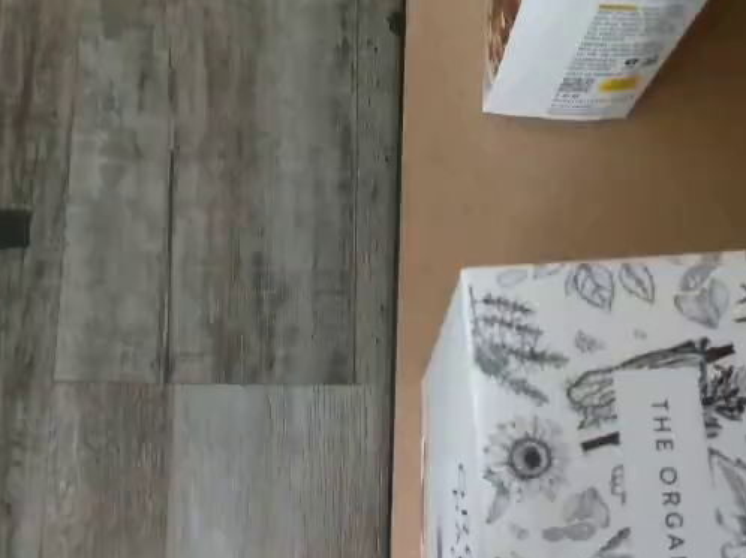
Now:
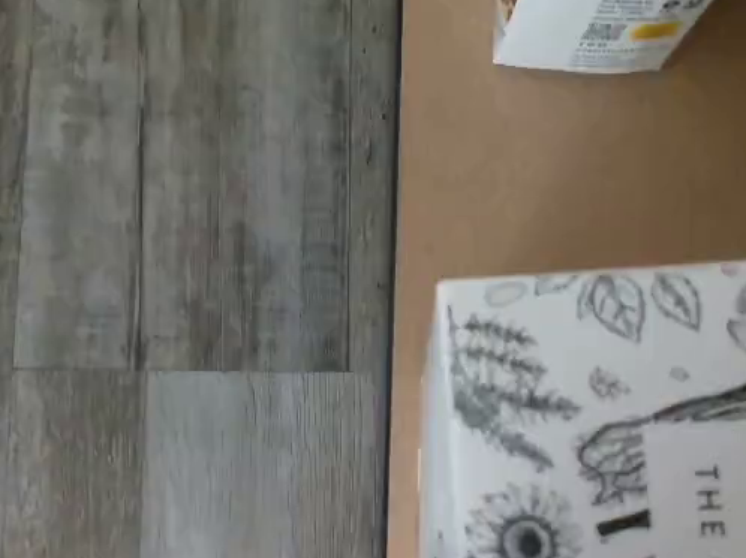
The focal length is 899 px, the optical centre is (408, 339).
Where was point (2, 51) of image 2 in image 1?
[47, 102]
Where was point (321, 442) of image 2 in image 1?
[330, 448]
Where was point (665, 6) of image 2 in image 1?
[627, 63]
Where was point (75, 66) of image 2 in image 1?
[113, 115]
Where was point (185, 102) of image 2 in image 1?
[209, 147]
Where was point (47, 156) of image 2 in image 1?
[87, 194]
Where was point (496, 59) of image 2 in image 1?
[485, 108]
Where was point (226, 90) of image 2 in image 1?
[247, 136]
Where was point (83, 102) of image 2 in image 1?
[119, 147]
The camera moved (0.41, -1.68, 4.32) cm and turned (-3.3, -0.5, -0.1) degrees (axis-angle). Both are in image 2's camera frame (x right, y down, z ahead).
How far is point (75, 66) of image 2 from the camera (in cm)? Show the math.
In image 1: (113, 115)
Lens distortion: small
With the camera's turn undone = (113, 115) rotated by (3.3, 0.5, 0.1) degrees = (117, 59)
Disparity in x = 117 − 75 = 42 px
Pixels from centre = 117 − 408 = -291 px
Depth = (focal length × move right − pixels from centre × move ahead) / disparity = (899 × 0.41 − (-291) × 4.32) / 42 = (368.59 − (-1257.12)) / 42 = 1625.71 / 42 = 38.7 cm
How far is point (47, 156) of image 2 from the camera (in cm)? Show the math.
In image 1: (87, 194)
Lens distortion: small
With the camera's turn undone = (87, 194) rotated by (3.3, 0.5, 0.1) degrees = (93, 140)
Disparity in x = 93 − 47 = 46 px
Pixels from centre = 93 − 408 = -315 px
Depth = (focal length × move right − pixels from centre × move ahead) / disparity = (899 × 0.41 − (-315) × 4.32) / 46 = (368.59 − (-1360.8)) / 46 = 1729.39 / 46 = 37.6 cm
